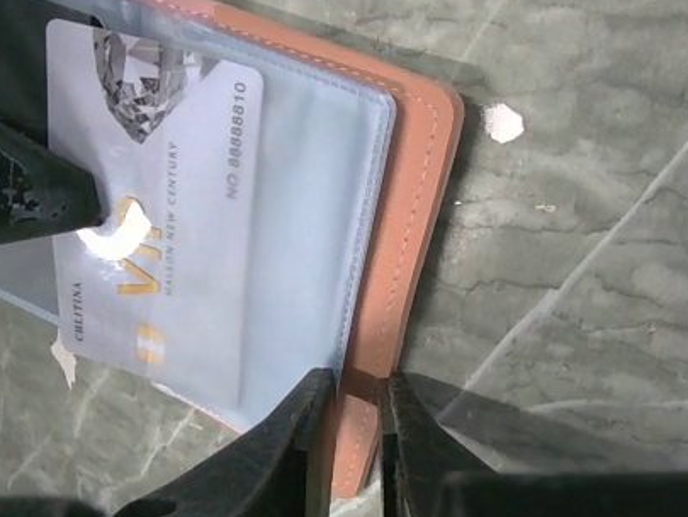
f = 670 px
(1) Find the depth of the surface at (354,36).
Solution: about 13.0 centimeters
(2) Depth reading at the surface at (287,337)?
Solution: about 15.2 centimeters
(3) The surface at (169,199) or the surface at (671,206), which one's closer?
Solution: the surface at (671,206)
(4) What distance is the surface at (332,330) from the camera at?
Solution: about 14.5 centimeters
